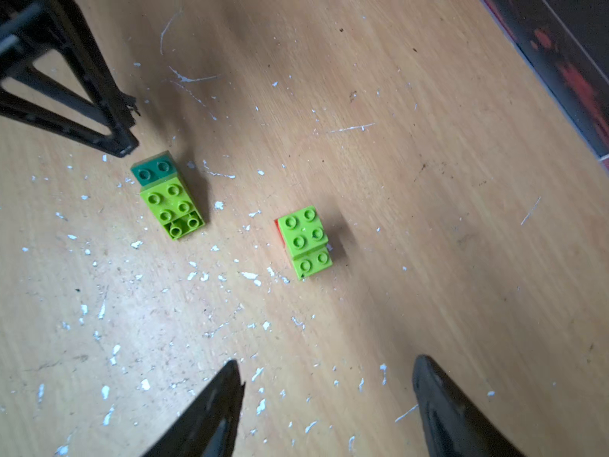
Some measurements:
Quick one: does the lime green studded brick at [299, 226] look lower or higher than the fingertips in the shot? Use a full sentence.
The lime green studded brick at [299, 226] is higher in the shot.
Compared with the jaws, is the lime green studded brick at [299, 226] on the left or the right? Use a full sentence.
Relative to the end effector, the lime green studded brick at [299, 226] falls on the left.
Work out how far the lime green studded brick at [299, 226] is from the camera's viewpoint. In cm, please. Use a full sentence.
From the viewpoint of this photo, the lime green studded brick at [299, 226] is 20.5 cm away.
